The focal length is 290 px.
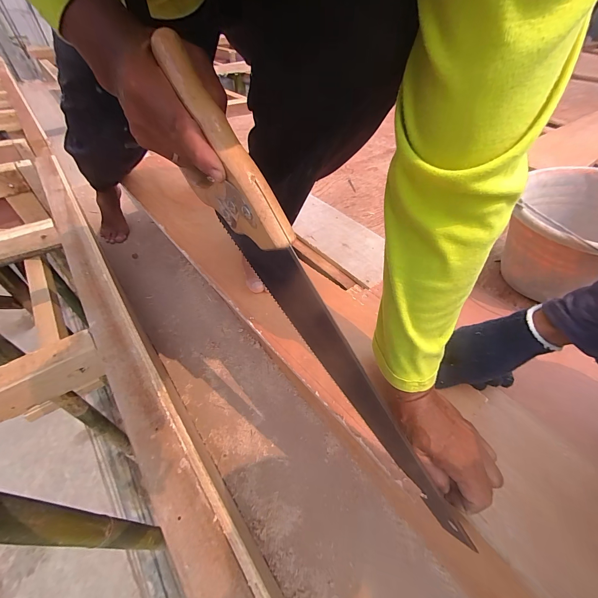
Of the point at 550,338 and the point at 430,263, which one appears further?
the point at 550,338

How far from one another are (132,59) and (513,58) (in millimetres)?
239

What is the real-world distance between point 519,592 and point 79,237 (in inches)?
36.88

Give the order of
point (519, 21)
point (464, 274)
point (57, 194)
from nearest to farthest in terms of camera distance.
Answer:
point (519, 21) → point (464, 274) → point (57, 194)

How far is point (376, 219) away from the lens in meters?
0.695

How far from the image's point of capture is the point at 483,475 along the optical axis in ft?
0.968

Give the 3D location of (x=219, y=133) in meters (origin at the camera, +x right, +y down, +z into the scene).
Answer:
(-0.059, -0.124, 0.215)

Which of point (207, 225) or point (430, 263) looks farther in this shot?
point (207, 225)

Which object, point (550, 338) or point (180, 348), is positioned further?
point (180, 348)

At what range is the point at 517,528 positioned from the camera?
0.996 ft

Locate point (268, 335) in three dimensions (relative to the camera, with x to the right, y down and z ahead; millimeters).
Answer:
(-46, 57, 444)

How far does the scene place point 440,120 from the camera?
17.4cm

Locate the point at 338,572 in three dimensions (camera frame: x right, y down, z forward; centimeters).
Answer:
(5.8, 40.2, 42.3)

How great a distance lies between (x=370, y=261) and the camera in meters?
0.589

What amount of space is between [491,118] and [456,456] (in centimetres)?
29.3

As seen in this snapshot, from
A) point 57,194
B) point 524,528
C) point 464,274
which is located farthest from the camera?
point 57,194

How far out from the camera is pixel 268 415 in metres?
0.580

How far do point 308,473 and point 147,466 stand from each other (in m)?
0.279

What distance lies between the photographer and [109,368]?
1.430 ft

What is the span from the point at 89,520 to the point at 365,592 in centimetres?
72.9

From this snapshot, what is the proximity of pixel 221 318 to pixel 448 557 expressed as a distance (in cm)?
61.3

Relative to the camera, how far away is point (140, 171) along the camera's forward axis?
85.8 centimetres

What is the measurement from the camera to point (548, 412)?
390 mm
